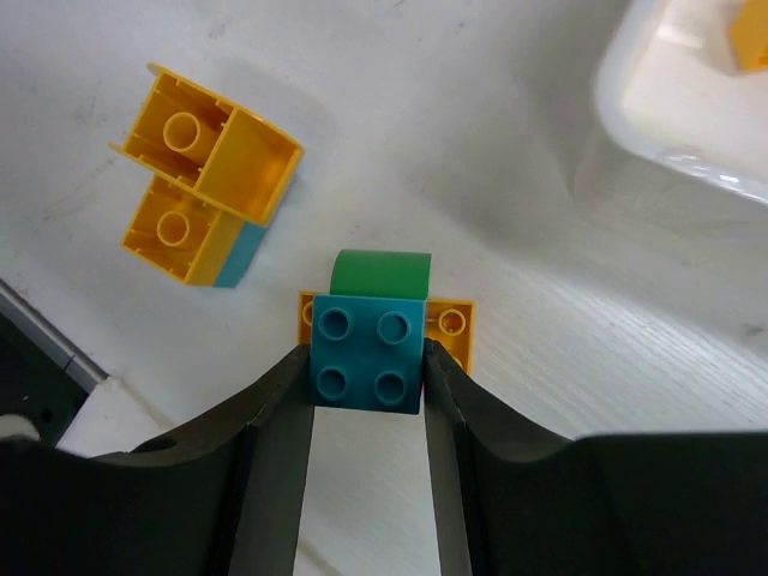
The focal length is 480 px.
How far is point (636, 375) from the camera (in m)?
0.182
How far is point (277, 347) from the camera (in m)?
0.206
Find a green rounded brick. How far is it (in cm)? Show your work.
Position in the image: (364, 273)
Edge pixels: (332, 271), (428, 276)
Size in pixels = √((428 - 332)² + (276 - 271)²) = 96 px
Physical size ≈ 3.1 cm
Distance = focal length × physical size / size in pixels = 480 × 3.1 / 96 = 15.5 cm
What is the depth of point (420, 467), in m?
0.194
